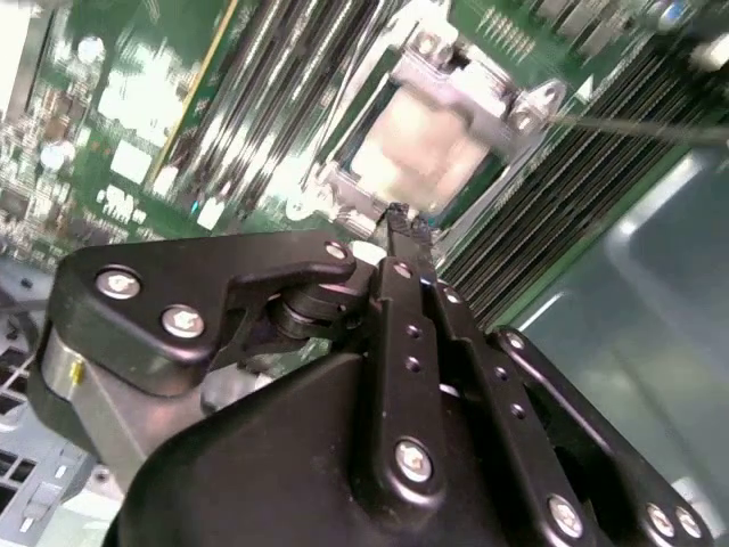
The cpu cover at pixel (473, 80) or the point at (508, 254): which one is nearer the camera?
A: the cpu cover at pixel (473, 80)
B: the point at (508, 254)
A
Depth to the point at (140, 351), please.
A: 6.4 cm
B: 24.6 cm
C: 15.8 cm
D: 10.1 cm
A
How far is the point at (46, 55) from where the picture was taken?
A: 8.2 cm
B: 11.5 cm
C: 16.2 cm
C
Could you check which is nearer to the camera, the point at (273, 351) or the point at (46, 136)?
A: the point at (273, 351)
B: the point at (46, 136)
A
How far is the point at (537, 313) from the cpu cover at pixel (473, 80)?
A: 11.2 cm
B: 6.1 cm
A
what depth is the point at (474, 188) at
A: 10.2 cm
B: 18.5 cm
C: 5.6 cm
B
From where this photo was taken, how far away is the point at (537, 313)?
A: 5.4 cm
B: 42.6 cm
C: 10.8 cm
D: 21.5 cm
D
